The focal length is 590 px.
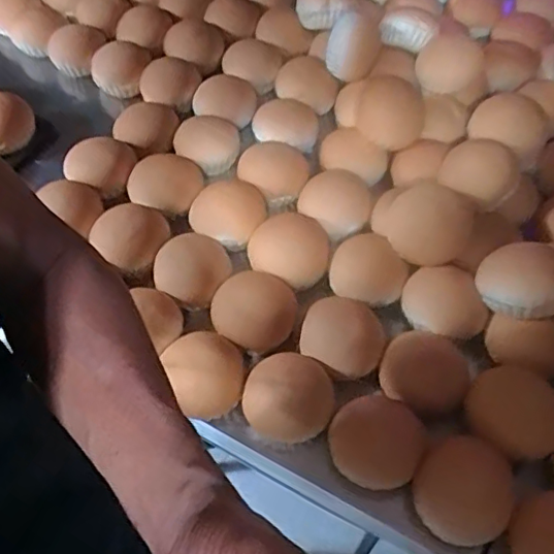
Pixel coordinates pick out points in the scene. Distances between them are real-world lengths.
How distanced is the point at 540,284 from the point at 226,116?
1.558ft

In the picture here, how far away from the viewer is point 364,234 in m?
0.696

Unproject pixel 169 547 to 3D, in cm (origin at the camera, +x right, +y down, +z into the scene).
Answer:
(-5.1, 12.9, 28.0)

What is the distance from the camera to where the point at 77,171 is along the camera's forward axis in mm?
756

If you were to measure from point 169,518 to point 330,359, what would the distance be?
0.351 m

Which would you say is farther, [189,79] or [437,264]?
[189,79]

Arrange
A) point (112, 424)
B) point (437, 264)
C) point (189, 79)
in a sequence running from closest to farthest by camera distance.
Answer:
point (112, 424) < point (437, 264) < point (189, 79)

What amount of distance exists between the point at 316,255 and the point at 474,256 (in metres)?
0.174

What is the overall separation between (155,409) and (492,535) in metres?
0.365

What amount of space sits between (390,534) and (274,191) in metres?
0.410

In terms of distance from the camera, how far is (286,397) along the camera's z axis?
57.6 cm

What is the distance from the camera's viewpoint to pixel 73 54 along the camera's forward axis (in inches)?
35.33

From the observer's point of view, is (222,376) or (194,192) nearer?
(222,376)

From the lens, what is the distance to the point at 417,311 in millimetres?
655

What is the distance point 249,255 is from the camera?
700 millimetres

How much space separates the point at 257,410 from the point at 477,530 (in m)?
0.229

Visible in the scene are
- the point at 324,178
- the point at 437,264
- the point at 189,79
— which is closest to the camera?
the point at 437,264

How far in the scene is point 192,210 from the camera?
718 mm

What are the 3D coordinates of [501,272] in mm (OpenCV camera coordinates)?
(223, -4, 589)

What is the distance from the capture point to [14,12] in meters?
0.940

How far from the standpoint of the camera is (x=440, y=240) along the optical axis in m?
0.671

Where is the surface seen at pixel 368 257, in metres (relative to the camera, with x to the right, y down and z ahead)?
(0.105, -0.022, 0.676)

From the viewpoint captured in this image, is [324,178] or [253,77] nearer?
[324,178]
